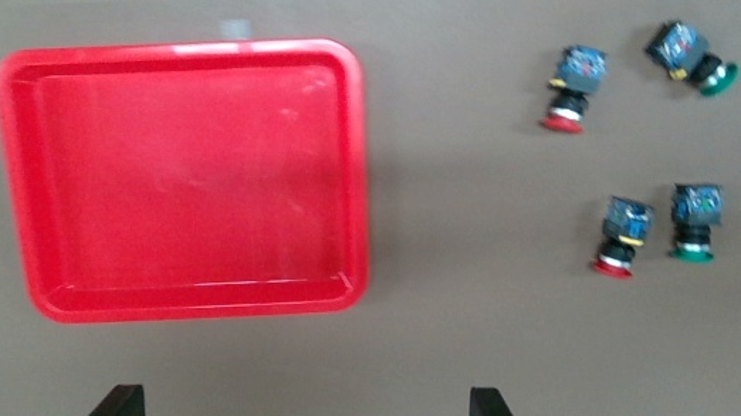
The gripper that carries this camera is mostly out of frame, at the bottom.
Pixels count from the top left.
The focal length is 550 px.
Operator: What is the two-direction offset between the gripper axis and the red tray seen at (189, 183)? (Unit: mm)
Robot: left 142 / up 36
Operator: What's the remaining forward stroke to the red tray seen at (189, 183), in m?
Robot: 0.381
